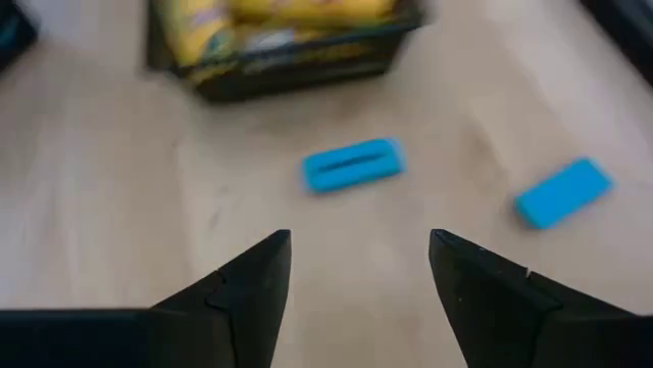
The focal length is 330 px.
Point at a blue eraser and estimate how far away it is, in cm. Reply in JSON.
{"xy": [579, 183], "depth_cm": 18.2}
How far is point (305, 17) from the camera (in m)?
0.193
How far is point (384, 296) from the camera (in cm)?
17.5
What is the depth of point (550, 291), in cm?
6.6
